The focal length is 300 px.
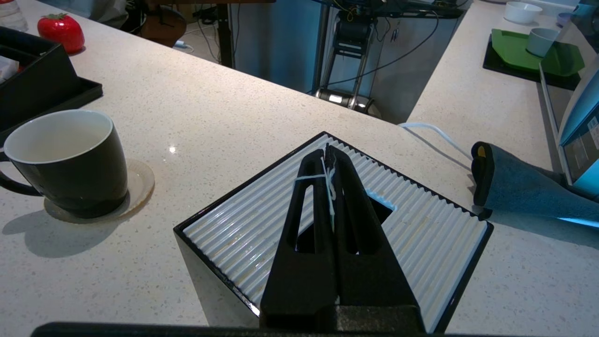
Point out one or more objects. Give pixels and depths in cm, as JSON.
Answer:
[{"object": "blue cloth", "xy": [519, 186], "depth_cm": 37.1}, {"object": "cup", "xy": [65, 164], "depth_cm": 27.2}, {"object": "black box", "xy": [234, 229], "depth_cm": 16.1}]

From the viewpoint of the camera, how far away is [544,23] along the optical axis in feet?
3.45

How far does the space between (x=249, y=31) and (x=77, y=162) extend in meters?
1.70

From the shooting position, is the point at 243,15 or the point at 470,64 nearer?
the point at 470,64

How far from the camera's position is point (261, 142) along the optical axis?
0.46m

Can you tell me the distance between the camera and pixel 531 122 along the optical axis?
1.863ft

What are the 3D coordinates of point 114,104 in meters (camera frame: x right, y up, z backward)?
(-0.316, 0.111, -0.509)

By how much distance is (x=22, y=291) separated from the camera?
0.898 feet

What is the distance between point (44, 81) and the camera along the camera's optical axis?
1.463ft

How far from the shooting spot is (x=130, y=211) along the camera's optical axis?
1.135 feet

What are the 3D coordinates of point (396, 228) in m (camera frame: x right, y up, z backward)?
(0.055, -0.034, -0.174)

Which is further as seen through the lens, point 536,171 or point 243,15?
point 243,15

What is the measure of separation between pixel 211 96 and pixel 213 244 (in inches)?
17.54

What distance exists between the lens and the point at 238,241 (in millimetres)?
155

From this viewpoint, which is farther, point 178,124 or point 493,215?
point 178,124

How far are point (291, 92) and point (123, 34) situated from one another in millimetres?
475

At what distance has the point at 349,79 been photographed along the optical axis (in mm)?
1393

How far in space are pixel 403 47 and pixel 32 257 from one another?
4.821 feet
